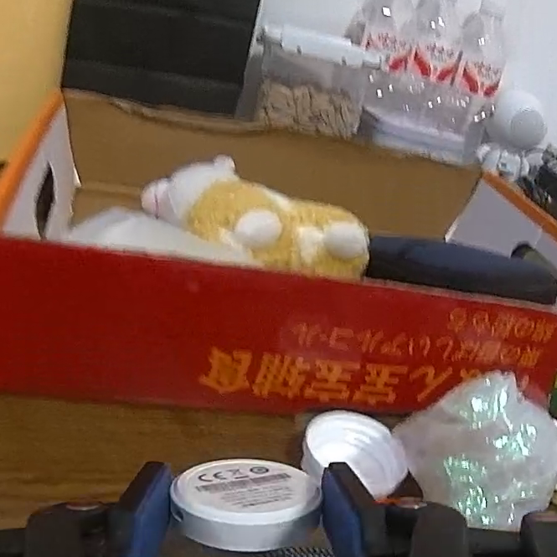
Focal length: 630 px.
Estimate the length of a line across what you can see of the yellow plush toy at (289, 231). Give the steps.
Real span ≈ 12.2 cm
Endpoints: (169, 177), (365, 265)
Span in pixels = sqrt((365 - 169)^2 + (265 - 177)^2) = 215 px
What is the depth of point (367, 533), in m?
0.102
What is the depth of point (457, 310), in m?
0.243
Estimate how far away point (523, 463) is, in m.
0.195
